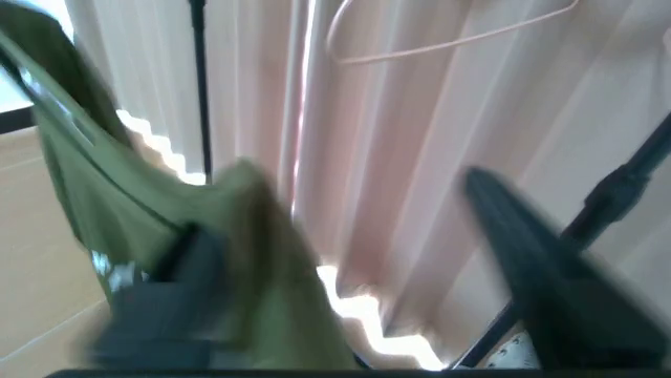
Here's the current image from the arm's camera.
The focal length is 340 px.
If I'm looking through this camera, how far away is the spot at column 94, row 37?
Answer: 1080 mm
If I'm looking through this camera, how far away is the spot at column 103, row 60?
Answer: 1132 mm
If I'm looking through this camera, how far away is the spot at column 462, row 232?
Answer: 700 mm
If I'm looking through this camera, how far away is the spot at column 546, row 141?
Answer: 527 mm
